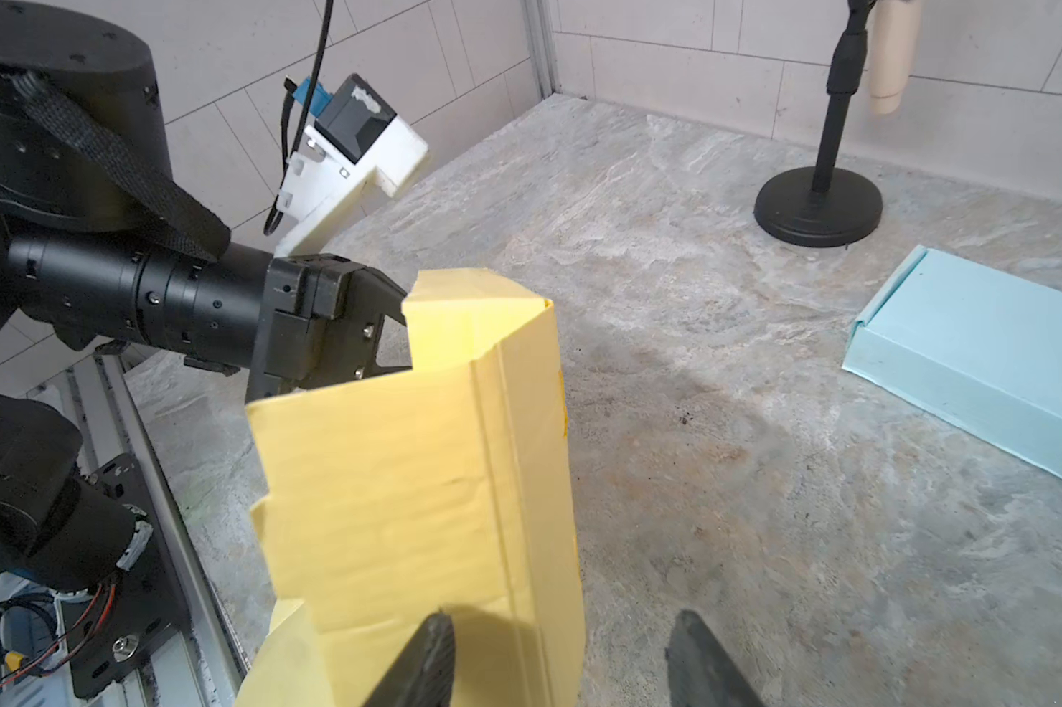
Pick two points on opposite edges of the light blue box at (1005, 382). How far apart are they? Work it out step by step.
Real size: about 11.3 cm
Opposite edges: (981, 437), (1048, 287)
Size in pixels = sqrt((1048 - 981)^2 + (437 - 287)^2) = 164 px
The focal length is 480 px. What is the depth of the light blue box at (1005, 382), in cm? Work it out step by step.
Distance from the camera = focal length * real size / size in pixels = 480 * 11.3 / 164 = 33.1 cm
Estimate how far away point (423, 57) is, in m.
0.707
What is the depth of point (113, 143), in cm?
18.1
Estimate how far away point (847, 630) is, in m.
0.272
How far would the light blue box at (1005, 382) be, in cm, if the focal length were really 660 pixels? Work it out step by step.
Distance from the camera = focal length * real size / size in pixels = 660 * 11.3 / 164 = 45.5 cm
